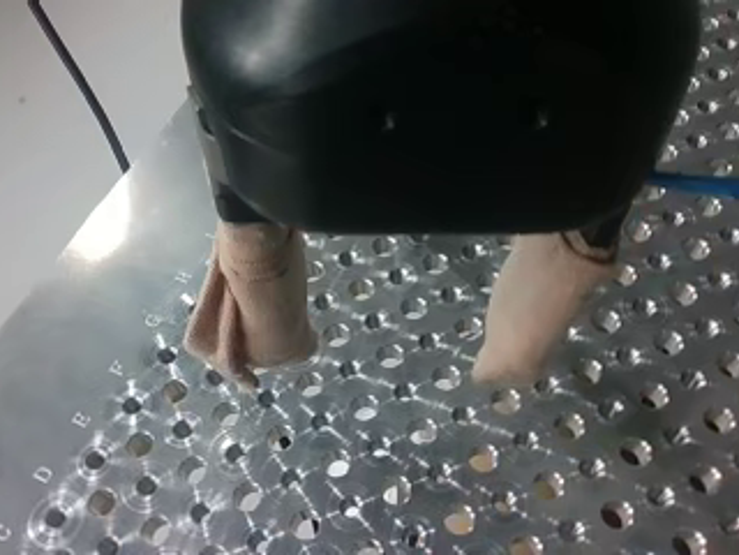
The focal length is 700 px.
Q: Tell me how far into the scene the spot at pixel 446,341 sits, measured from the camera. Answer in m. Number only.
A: 0.234
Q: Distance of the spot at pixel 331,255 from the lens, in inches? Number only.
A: 10.1
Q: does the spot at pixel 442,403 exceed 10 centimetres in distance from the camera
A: yes
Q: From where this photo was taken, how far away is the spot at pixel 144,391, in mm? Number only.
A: 232
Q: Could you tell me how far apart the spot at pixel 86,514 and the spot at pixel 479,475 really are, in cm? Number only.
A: 12.0
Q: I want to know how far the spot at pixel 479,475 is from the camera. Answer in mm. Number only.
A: 210
